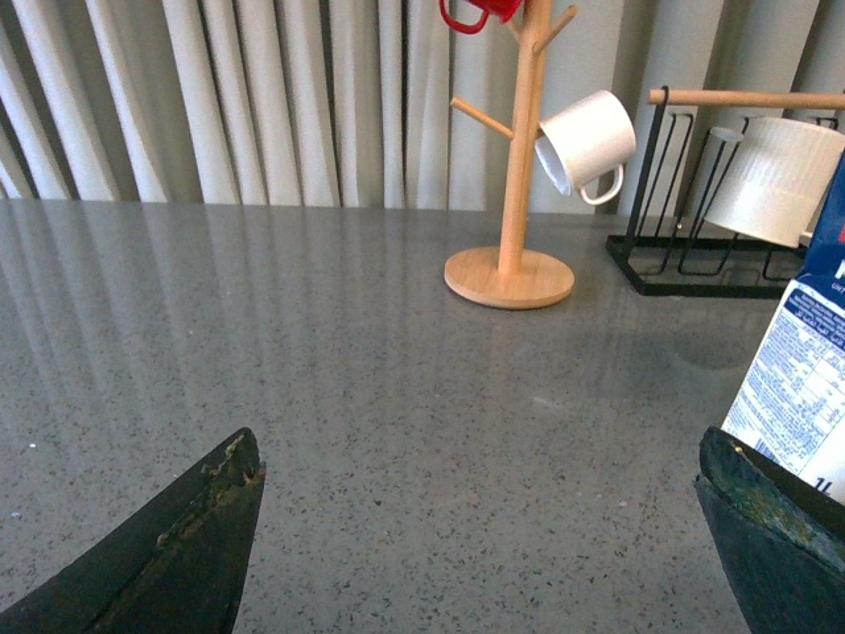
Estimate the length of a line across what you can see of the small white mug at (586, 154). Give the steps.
Actual size ≈ 8.5 cm
Endpoints: (548, 175), (632, 129)
Size in pixels = sqrt((632 - 548)^2 + (175 - 129)^2) = 96 px
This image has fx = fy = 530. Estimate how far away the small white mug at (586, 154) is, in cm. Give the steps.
Distance = focal length * actual size / size in pixels = 530 * 8.5 / 96 = 46.9 cm
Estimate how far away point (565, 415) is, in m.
0.346
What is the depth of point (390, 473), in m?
0.296
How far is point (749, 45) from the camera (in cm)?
62.9
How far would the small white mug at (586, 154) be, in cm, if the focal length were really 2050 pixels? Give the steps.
Distance = focal length * actual size / size in pixels = 2050 * 8.5 / 96 = 181.5 cm
